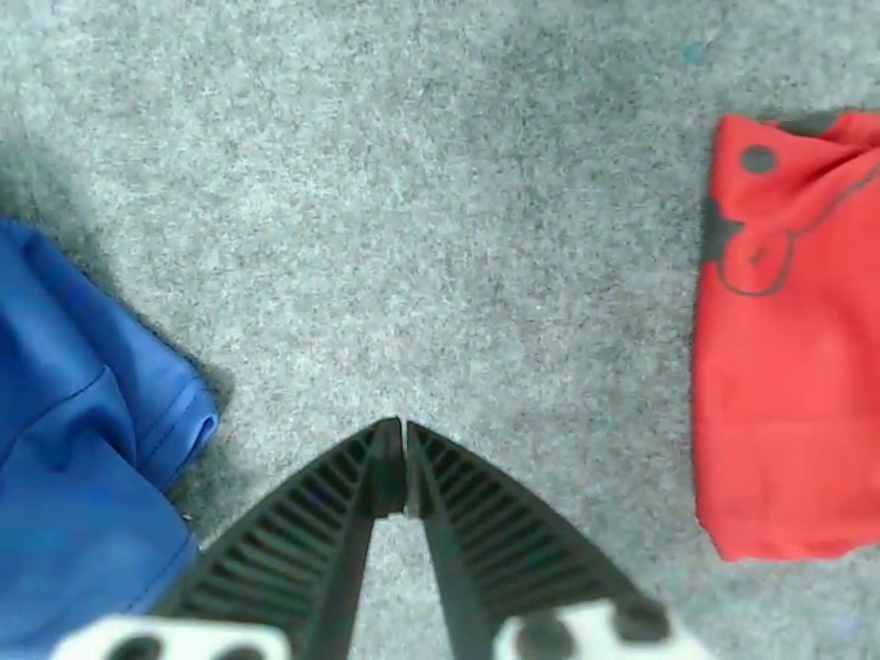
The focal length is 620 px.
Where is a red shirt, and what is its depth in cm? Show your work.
Pixel: (783, 373)
Endpoints: (785, 121), (785, 560)
Apparent span = 560 - 121 = 439 px
Physical span ~ 15.5 cm
Depth = focal length * physical span / apparent span = 620 * 15.5 / 439 = 21.9 cm
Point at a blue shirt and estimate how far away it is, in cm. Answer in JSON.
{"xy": [70, 483], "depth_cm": 19.7}
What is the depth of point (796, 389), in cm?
21.2
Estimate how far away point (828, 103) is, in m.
0.212
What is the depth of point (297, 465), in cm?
23.8
